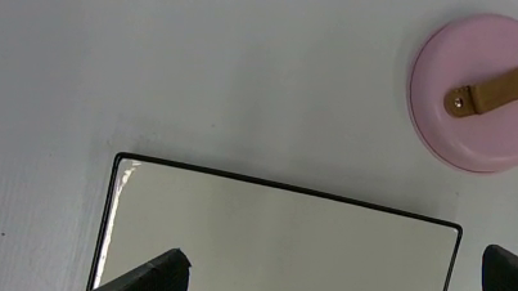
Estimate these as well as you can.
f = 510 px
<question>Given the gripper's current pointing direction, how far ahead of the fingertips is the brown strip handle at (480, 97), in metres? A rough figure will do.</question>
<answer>0.17 meters</answer>
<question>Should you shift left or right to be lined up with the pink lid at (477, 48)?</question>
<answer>right</answer>
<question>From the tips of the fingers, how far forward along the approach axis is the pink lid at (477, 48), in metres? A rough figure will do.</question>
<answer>0.20 meters</answer>
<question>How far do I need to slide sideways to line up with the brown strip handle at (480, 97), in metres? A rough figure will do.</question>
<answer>0.09 meters to the right</answer>
